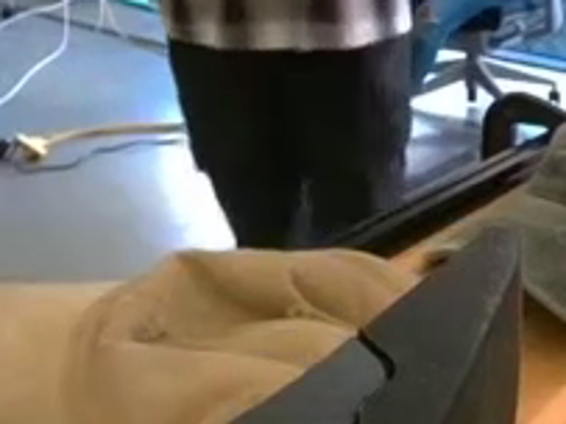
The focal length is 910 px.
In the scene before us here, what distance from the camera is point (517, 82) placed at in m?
3.529

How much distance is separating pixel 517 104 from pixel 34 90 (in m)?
3.273

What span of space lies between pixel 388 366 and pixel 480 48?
3416mm

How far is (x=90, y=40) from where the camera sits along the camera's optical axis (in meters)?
4.485

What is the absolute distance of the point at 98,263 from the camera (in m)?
2.455

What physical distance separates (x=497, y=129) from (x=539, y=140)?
0.048m

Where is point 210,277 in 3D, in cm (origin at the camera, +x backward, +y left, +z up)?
(-39.6, 2.7, -2.6)

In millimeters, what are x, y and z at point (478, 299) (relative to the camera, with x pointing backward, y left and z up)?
(-82, -18, -8)

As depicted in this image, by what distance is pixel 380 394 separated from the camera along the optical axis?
6.7 centimetres

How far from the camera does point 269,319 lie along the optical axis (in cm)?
38.0

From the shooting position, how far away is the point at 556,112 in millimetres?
681

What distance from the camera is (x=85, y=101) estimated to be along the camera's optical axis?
12.003ft

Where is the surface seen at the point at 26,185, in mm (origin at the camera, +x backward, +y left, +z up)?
(-2942, 717, 89)

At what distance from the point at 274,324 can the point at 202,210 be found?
237.0 cm

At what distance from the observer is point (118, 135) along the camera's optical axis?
130.03 inches

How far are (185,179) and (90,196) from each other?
269 millimetres

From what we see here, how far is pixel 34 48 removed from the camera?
431.1 cm
